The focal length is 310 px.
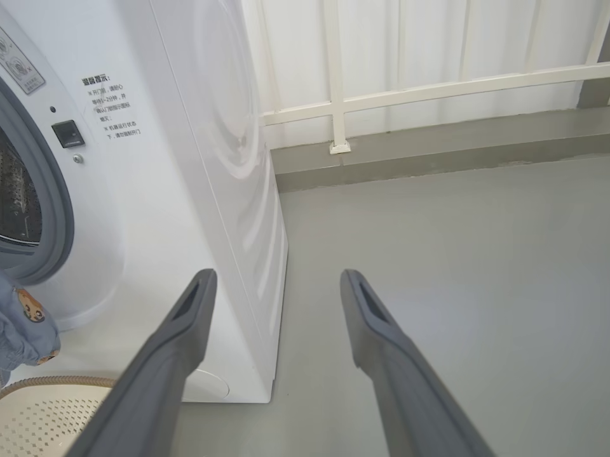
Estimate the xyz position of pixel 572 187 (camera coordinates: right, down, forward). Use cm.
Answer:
(64.2, -9.9, 79.9)

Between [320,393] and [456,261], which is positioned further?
[456,261]

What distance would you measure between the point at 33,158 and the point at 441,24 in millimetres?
975

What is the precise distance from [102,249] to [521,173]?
989 mm

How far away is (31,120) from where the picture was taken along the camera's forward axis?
232 mm

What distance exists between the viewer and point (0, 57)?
20.1 cm

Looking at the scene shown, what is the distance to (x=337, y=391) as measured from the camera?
0.483 meters

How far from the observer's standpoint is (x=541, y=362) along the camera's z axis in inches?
18.86

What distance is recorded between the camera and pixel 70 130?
232mm

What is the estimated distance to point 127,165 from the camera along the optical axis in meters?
0.233

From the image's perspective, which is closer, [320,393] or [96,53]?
[96,53]

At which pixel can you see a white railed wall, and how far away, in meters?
[434,64], 0.905 meters

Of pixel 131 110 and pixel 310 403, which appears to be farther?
pixel 310 403

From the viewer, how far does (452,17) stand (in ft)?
2.746

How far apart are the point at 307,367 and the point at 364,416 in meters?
0.111

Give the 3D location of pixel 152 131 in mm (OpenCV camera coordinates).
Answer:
(-112, -72, 217)

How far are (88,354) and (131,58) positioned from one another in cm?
39.5

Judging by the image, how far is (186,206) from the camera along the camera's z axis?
255mm
